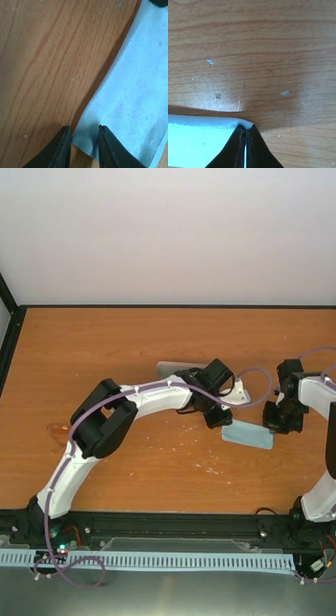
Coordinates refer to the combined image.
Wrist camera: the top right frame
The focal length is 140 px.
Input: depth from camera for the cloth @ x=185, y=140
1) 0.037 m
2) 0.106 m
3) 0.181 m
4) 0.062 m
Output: 2) 0.106 m
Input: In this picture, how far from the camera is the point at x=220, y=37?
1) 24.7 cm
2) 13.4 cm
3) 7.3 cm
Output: 3) 7.3 cm
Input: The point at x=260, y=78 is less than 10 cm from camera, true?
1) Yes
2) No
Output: 1) Yes
